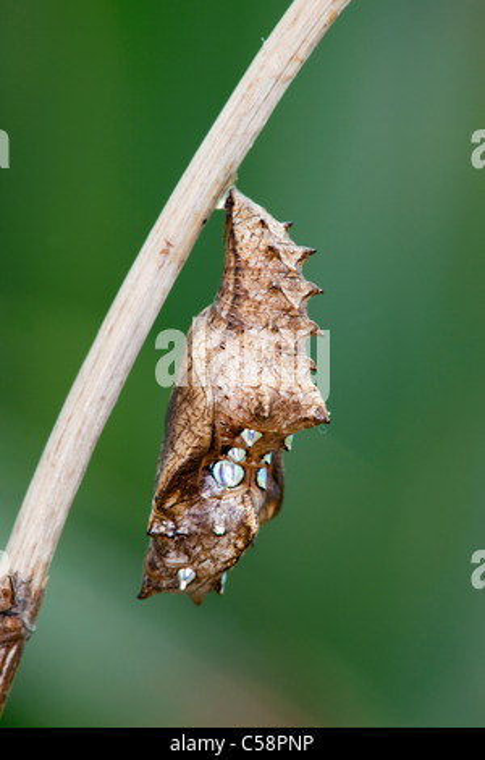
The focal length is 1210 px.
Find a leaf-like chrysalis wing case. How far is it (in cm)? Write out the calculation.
Pixel: (233, 409)
Endpoints: (194, 600), (278, 222)
Size in the image = √((278 − 194)² + (600 − 222)²) = 387 px
Real size ≈ 2.2 cm
Distance = focal length × real size ÷ size in the image = 1210 × 2.2 ÷ 387 = 6.9 cm
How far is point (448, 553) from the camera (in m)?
0.090
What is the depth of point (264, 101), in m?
0.063
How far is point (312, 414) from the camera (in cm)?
6.7
